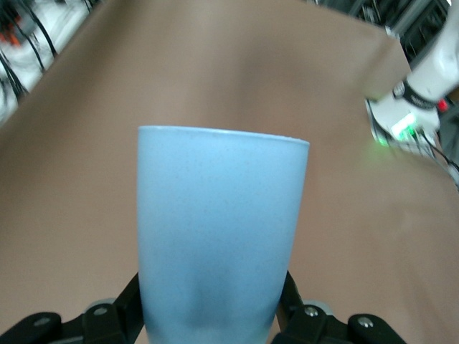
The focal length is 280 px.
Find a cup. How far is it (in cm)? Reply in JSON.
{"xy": [221, 237], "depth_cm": 9.6}
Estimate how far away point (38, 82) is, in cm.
64.9
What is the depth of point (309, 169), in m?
0.721
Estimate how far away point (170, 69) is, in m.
0.787
